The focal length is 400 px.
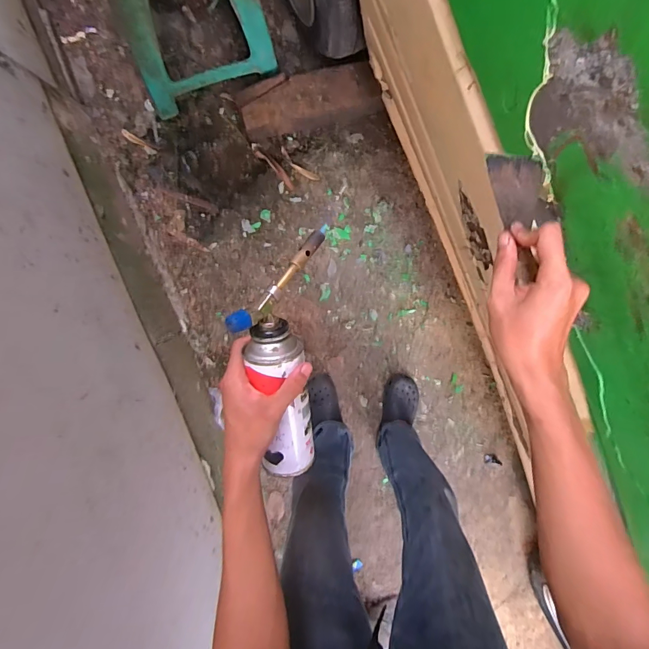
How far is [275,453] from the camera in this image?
451mm

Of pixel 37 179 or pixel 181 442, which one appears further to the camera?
pixel 181 442

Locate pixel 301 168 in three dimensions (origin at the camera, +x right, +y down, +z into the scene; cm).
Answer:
(-6.1, -42.0, 107.1)

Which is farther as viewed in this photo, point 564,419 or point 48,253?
point 48,253

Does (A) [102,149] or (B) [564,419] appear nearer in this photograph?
(B) [564,419]

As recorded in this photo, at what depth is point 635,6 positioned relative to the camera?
0.852 feet

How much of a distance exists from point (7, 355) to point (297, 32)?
102.4 cm

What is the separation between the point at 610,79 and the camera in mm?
298

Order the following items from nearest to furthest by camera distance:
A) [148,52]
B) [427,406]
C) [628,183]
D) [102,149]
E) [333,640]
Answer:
[628,183] < [333,640] < [148,52] < [102,149] < [427,406]

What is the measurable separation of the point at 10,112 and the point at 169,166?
1.402 feet

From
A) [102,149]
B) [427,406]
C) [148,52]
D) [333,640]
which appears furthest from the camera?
[427,406]

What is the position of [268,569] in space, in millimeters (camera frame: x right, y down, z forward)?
(-56, 247, 401)

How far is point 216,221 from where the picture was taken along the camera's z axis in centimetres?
108.5

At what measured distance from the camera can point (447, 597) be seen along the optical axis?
0.560 meters

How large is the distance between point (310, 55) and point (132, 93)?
473 mm

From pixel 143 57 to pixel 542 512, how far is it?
1000mm

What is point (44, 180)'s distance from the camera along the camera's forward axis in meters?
0.702

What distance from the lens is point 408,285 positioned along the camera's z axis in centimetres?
114.3

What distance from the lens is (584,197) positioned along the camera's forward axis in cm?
37.7

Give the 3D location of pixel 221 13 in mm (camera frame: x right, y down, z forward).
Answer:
(-263, -799, 1021)

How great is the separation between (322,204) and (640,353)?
84.4cm

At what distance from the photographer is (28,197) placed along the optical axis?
2.151 feet

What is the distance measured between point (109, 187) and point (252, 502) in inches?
35.68
